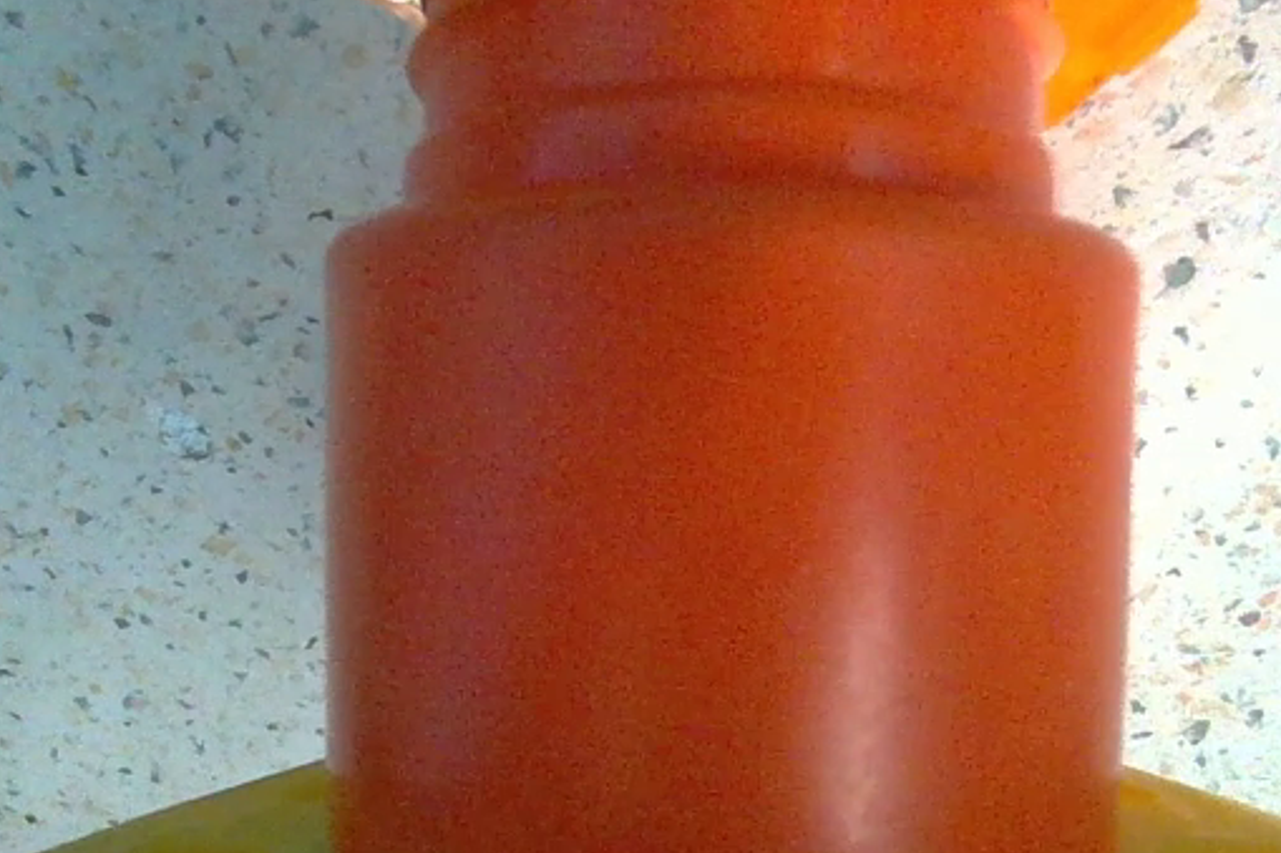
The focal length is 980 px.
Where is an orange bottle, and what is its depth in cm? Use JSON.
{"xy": [723, 539], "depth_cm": 5.0}
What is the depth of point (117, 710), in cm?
17.0
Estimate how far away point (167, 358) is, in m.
0.14
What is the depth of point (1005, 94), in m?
0.06
